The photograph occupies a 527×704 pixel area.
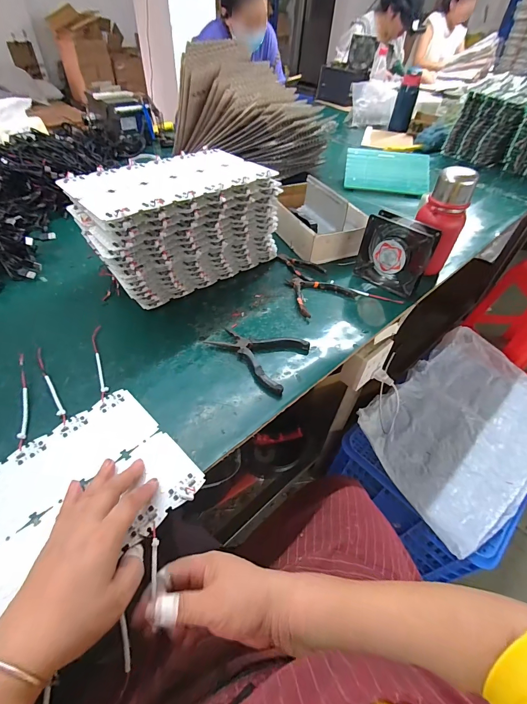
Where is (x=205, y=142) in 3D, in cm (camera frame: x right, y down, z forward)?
(-16.1, -58.1, 92.7)

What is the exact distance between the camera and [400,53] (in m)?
2.04

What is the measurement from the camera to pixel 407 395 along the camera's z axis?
37.19 inches

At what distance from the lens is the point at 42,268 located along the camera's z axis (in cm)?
62.5

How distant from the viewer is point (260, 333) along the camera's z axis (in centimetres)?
53.4

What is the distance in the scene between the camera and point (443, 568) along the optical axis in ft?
2.60

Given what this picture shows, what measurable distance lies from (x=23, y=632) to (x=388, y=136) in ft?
5.69

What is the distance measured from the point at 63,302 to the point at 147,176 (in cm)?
25.6

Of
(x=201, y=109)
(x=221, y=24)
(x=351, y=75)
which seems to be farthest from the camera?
(x=351, y=75)

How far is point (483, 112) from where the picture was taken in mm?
1116

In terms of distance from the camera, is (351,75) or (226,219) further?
(351,75)

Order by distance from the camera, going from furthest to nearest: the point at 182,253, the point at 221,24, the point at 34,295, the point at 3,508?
the point at 221,24 → the point at 34,295 → the point at 182,253 → the point at 3,508

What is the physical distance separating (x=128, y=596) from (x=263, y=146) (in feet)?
3.16

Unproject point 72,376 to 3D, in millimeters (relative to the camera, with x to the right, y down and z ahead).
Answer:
(-265, 34, 456)

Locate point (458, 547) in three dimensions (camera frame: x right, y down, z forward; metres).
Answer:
(0.415, 0.416, 0.698)

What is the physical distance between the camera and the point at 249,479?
1.04 meters

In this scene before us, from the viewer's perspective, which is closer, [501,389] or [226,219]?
[226,219]

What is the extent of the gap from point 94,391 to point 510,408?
42.70 inches

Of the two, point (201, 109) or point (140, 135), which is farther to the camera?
point (140, 135)

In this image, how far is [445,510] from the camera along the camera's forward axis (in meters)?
0.75

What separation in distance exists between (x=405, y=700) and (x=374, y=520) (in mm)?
336

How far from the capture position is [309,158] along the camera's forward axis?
37.61 inches

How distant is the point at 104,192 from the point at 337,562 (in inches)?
23.46
